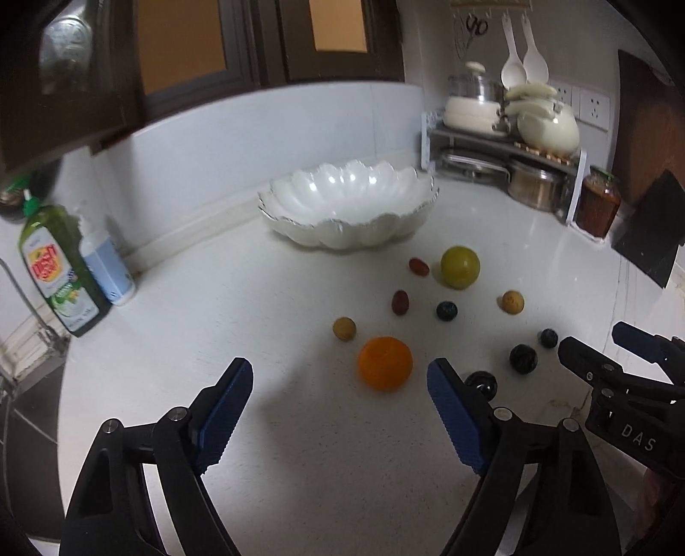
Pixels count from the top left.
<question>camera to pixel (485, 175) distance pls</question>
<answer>61.4 cm</answer>
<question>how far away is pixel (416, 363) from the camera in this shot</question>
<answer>22.4 cm</answer>
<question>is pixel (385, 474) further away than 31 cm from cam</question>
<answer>nope</answer>
